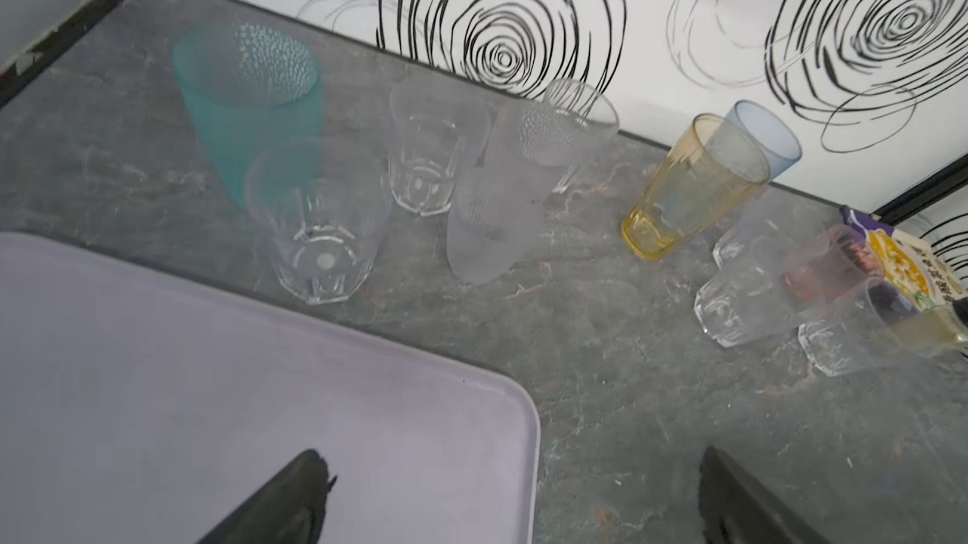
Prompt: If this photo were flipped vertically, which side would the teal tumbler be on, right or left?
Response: Left.

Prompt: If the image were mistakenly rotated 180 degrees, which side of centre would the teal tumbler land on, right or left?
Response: Right.

